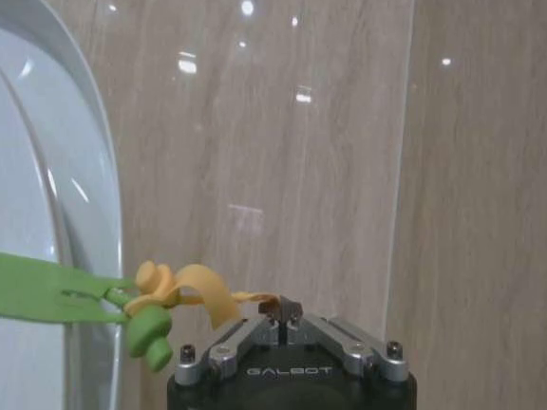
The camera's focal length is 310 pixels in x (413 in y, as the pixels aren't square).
Q: distance the surface at (233, 21) and the surface at (378, 25)
Tell me briefly.
A: Just about 224 mm.
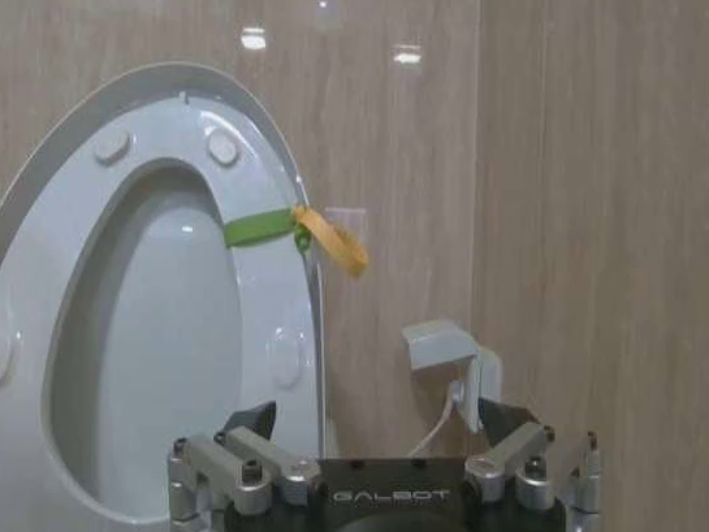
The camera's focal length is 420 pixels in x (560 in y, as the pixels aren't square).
Q: distance the surface at (655, 206) and the surface at (251, 219)
Tell me briefly.
A: Just about 402 mm.
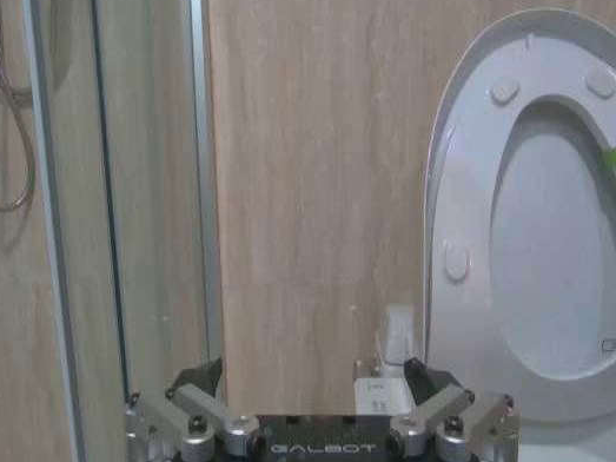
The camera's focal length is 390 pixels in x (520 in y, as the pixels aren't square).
Q: distance the surface at (166, 20) and the surface at (470, 279)
Tell me briefly.
A: Just about 634 mm.
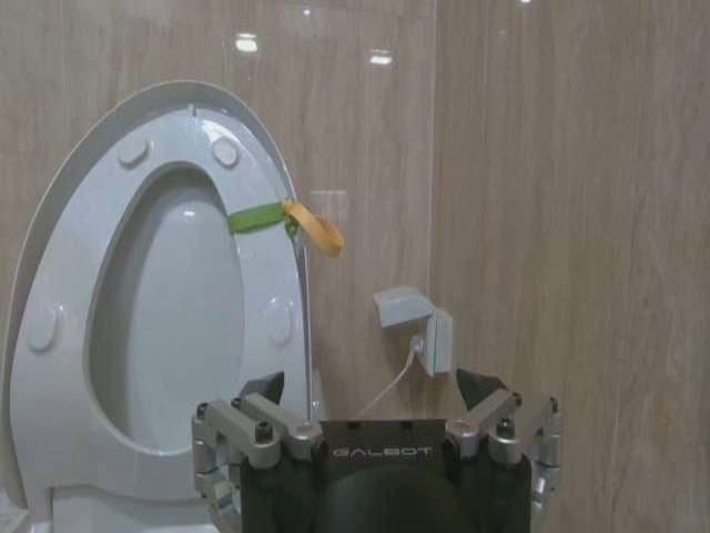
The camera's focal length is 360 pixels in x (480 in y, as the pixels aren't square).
Q: distance the surface at (204, 341) and the surface at (687, 136)
Tell me briefly.
A: Just about 571 mm.
